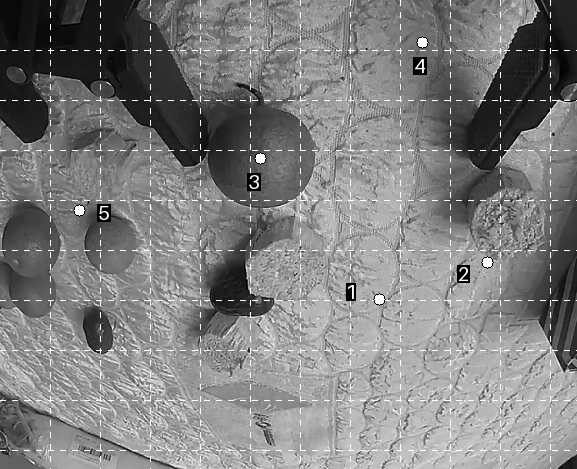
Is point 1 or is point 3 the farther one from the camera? Depth comparison of point 1 and point 3: the farther is point 1.
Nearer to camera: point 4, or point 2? In the depth comparison of point 4 and point 2, the closer one is point 4.
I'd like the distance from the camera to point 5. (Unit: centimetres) The distance between the lens and point 5 is 14.6 cm.
